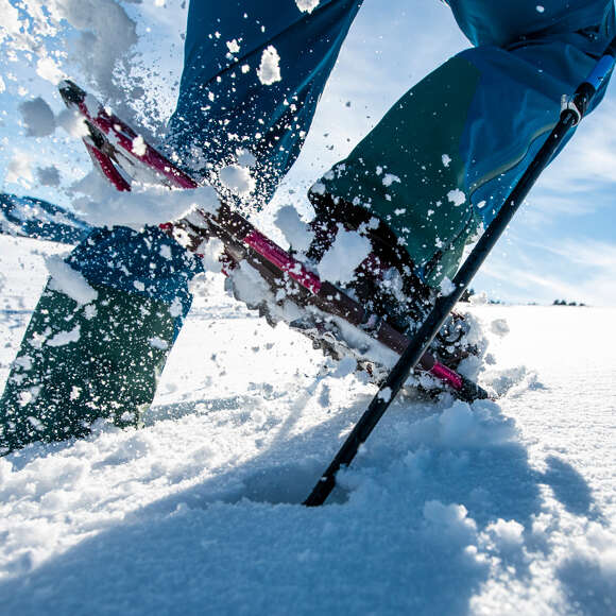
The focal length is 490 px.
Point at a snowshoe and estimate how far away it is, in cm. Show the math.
Location: (267, 262)
Endpoints: (60, 87), (471, 399)
Size in the image = √((471 − 60)² + (399 − 87)²) = 516 px
Real size ≈ 58.0 cm
Depth = focal length × real size / size in the image = 490 × 58.0 / 516 = 55.1 cm
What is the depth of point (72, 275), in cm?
57.7
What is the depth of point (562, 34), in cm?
52.7
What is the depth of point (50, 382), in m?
0.571
